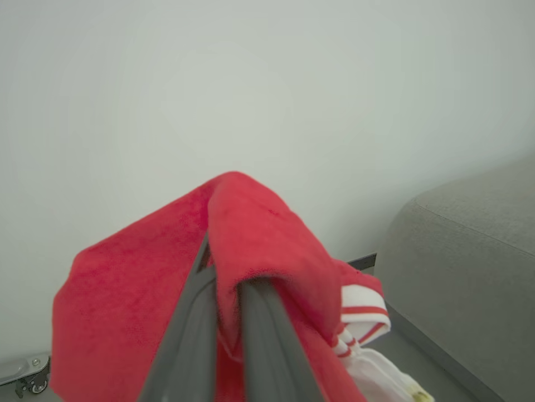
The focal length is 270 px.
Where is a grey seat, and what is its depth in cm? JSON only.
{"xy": [481, 268], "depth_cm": 40.1}
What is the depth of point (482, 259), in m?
0.400
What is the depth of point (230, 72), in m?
0.519
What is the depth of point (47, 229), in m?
0.524
